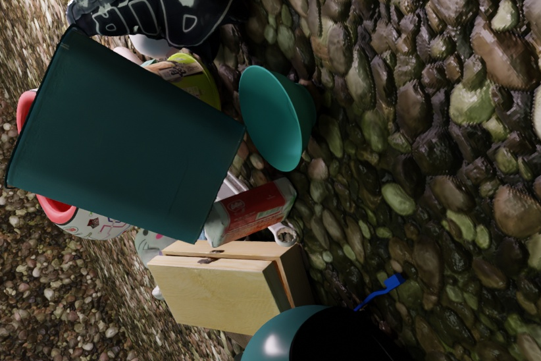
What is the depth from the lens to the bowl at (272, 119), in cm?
67.0
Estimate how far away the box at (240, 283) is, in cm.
90.8
